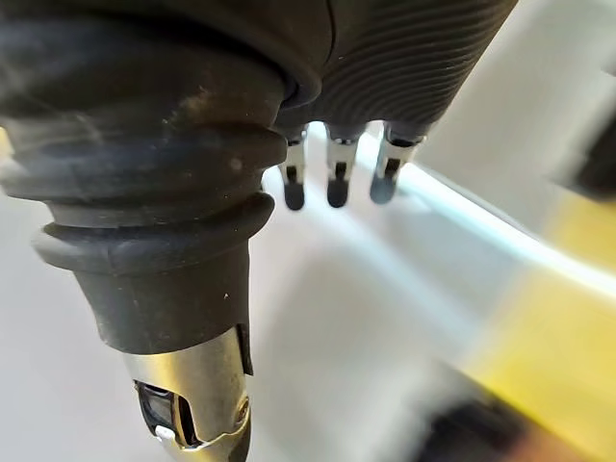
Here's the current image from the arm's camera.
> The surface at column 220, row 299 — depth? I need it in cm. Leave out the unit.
7
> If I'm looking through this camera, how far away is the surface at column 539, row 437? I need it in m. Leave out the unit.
0.16
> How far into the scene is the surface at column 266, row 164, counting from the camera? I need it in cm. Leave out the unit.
6
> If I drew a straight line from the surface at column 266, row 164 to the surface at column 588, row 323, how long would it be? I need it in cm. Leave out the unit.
23
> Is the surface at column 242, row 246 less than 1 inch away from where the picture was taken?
no
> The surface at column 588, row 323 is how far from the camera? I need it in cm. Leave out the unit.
18
